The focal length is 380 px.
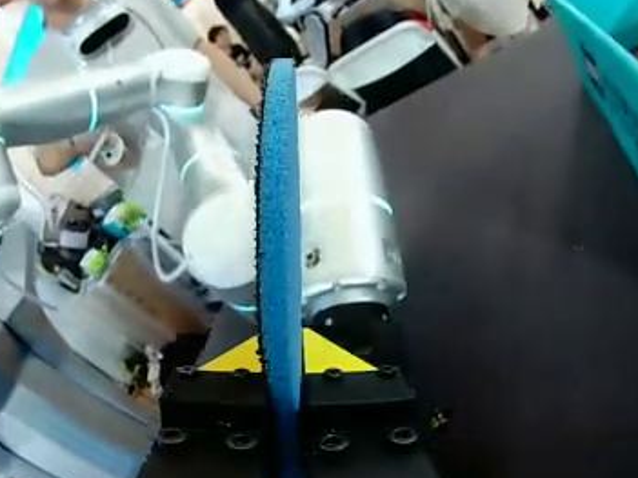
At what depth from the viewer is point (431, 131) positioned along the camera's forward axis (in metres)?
0.593

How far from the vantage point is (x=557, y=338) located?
26.5 cm

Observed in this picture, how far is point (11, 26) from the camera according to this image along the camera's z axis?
76.41 inches

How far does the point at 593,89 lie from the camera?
0.346 metres

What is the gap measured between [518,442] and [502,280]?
0.520ft

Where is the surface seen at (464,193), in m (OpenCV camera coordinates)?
(0.183, -0.053, 0.454)

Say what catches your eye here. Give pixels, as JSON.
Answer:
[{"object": "insole", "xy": [275, 182]}]

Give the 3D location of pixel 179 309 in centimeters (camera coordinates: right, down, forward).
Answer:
(-82.0, 43.8, 214.9)

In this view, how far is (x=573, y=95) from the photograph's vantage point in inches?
15.88

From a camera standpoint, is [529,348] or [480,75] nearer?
[529,348]

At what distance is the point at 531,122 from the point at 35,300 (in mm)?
868

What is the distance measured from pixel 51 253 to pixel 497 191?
246.7cm

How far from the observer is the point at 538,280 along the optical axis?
31.1cm

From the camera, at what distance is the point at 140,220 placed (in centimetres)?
195.2

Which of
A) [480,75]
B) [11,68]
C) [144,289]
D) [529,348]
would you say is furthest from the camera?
[144,289]

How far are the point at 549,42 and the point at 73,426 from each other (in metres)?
1.142

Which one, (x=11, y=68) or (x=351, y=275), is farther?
(x=11, y=68)

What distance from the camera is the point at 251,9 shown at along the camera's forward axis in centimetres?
237.7
